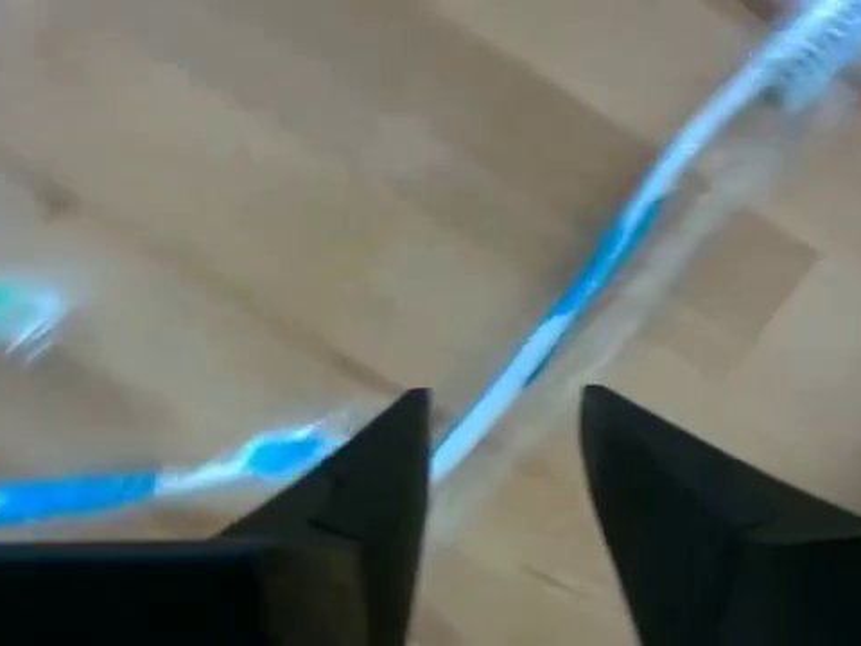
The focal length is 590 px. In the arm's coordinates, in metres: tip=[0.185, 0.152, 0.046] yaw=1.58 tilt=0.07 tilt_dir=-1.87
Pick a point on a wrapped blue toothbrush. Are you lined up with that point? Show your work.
Wrapped blue toothbrush: pixel (610, 270)
Where the gripper would land: (512, 312)
Offset right in the image ≈ 0.027 m
Offset up in the image ≈ 0.013 m
Image right, in the arm's axes = (cos(yaw), sin(yaw)) = (cos(1.58), sin(1.58)) = (-0.009, 1.000)
Image up, in the arm's axes = (-sin(yaw), cos(yaw)) = (-1.000, -0.009)
Move = offset right · image right + offset up · image up = 0.027 · (-0.009, 1.000) + 0.013 · (-1.000, -0.009) = (-0.013, 0.027) m
New position = tip + move = (0.185, 0.152) + (-0.013, 0.027) = (0.172, 0.179) m
Length of the move = √((-0.013)² + 0.027²) = 0.030 m
Lined up (within 0.02 m)? 0.030 ≥ 0.02, so no
